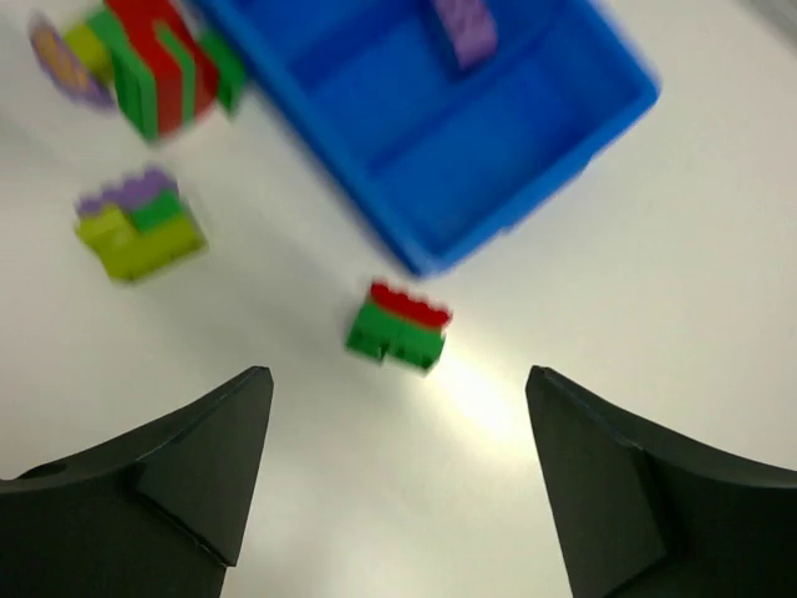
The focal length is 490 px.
1. right of the claw: the green brick @ x=165, y=206?
No
2. What's the sideways correction so the jaws line up with the blue tray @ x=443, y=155, in millimetres?
Right: 34 millimeters
3. Tell me the along-axis distance from the gripper's tips to the blue tray. (Unit: millimetres)
256 millimeters
